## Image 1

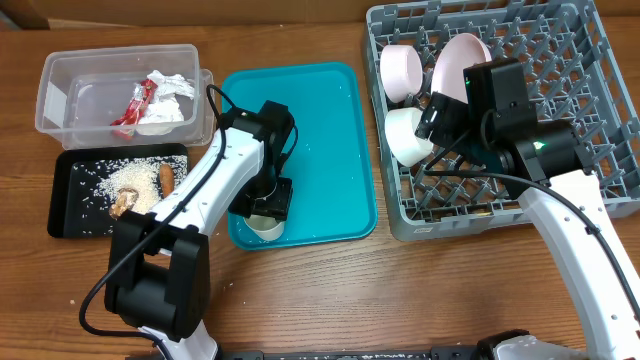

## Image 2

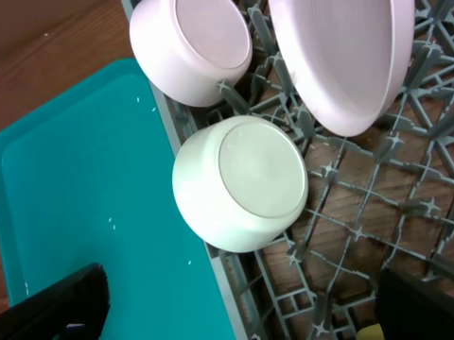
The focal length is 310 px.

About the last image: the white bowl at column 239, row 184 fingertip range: 13.3 centimetres.
